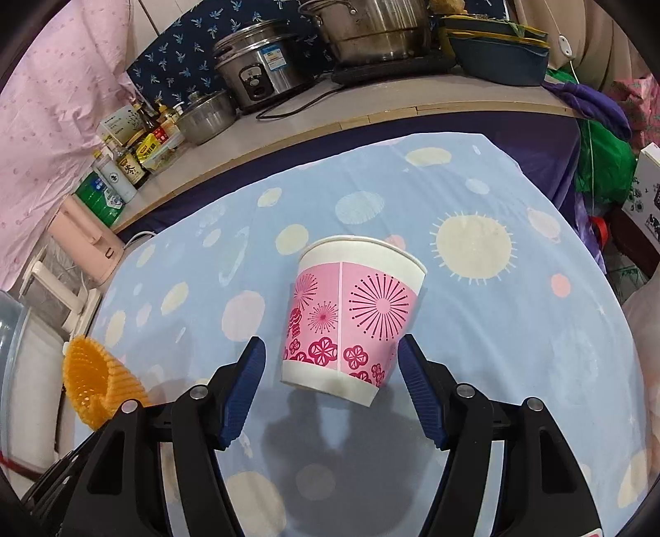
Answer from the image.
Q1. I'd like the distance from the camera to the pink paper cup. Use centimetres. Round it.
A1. 13 centimetres

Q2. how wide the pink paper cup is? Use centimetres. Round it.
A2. 7 centimetres

